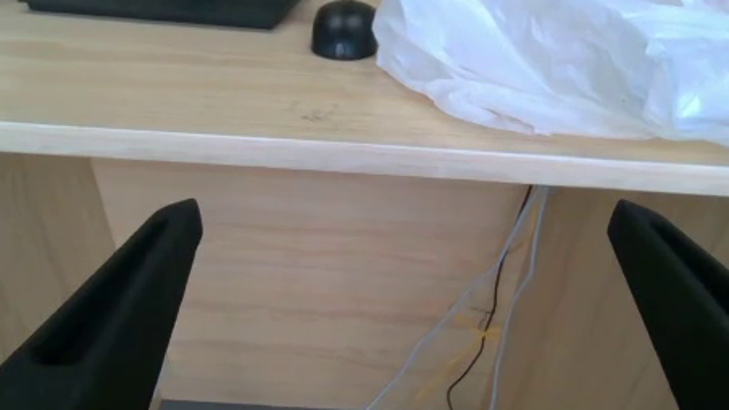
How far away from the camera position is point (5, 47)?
412 mm

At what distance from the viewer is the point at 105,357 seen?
0.079 metres

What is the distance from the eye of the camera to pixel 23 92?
351 millimetres

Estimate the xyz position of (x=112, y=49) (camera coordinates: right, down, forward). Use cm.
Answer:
(-19.7, -12.0, 41.5)

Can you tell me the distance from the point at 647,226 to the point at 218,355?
3.479ft

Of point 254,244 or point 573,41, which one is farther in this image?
point 254,244

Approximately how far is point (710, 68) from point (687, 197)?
0.295 meters

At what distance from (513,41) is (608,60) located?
66mm

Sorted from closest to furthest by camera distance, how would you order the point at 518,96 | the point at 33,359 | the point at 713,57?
the point at 33,359
the point at 713,57
the point at 518,96

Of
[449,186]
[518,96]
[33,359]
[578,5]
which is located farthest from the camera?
[449,186]

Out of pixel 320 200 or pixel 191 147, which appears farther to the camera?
pixel 320 200

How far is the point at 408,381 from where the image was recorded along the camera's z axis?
1084 millimetres

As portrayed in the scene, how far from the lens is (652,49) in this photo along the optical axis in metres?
0.228

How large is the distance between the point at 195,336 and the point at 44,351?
1.027 metres

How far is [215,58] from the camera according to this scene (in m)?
0.404

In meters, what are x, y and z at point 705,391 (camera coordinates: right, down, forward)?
(0.060, 0.033, 0.091)

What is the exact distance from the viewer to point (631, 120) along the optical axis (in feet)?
0.893

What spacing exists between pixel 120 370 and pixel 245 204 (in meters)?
0.801

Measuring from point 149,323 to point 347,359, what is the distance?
1.005m

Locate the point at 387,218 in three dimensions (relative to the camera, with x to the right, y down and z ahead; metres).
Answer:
(0.036, 0.025, 0.875)

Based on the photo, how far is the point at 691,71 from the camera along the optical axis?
0.231 metres

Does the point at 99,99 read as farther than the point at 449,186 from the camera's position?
No

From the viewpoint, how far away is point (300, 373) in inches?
42.61
